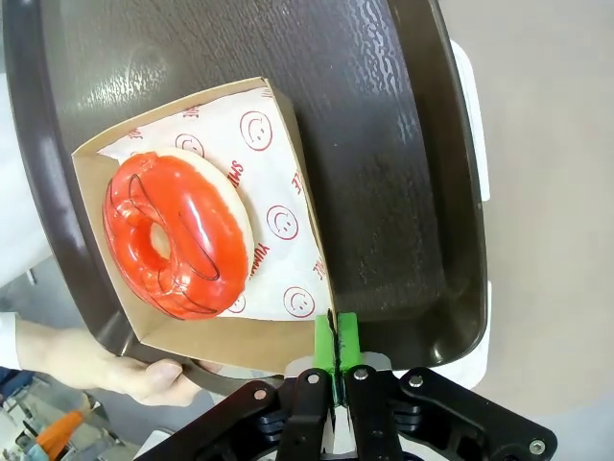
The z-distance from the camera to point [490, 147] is 33.5 cm.
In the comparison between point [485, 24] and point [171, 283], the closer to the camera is point [171, 283].
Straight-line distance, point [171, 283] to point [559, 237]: 41.9 cm.
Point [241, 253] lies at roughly 15.5 cm from the camera.
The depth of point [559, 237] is 34.5 cm.
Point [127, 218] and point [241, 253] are 6.5 cm apart.
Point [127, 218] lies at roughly 16.3 cm from the camera.
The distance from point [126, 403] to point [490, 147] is 329.2 cm.
